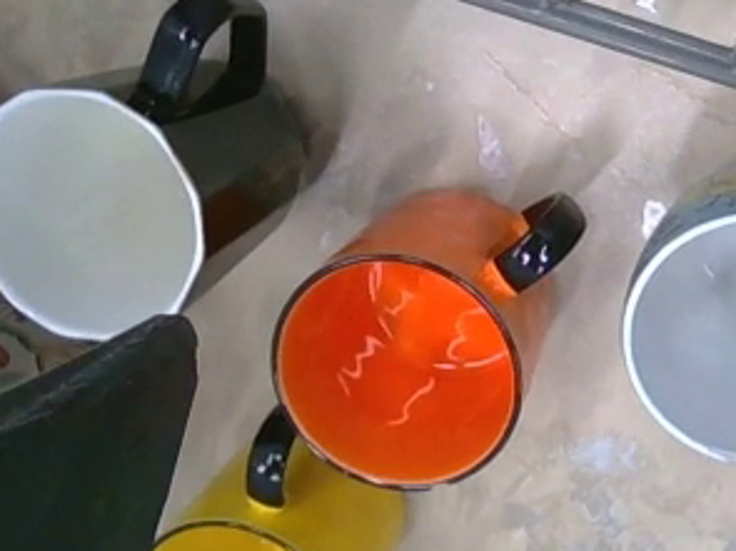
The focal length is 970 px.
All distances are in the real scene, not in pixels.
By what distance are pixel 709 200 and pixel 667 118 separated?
0.274 ft

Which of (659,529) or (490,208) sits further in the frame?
(659,529)

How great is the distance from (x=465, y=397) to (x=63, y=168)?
16.7 cm

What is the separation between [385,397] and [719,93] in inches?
6.82

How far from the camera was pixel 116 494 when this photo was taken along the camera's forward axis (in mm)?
130

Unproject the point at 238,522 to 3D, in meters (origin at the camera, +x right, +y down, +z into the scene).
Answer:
(-0.046, 0.091, 0.384)

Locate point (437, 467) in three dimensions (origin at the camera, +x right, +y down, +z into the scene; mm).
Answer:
(25, 67, 349)

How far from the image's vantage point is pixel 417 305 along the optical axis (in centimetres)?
41.5

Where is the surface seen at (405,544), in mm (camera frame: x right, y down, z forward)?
(19, 125, 470)

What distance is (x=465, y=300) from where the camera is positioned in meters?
0.41

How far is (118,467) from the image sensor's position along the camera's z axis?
13.0 centimetres

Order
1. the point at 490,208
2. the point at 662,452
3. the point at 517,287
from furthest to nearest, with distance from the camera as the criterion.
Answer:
the point at 662,452 > the point at 490,208 > the point at 517,287

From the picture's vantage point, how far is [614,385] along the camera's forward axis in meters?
0.40

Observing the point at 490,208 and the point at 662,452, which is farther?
the point at 662,452

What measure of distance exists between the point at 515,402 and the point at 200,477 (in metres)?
0.22

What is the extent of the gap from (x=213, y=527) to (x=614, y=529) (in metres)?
0.17

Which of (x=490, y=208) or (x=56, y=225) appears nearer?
(x=56, y=225)

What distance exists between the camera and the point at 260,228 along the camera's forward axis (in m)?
0.36

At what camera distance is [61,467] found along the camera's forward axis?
0.378 ft

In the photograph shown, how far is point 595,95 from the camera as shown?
0.36 m

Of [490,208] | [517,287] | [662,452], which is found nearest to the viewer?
[517,287]

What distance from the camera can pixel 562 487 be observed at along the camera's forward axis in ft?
1.41

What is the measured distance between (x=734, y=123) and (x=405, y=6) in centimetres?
13.5
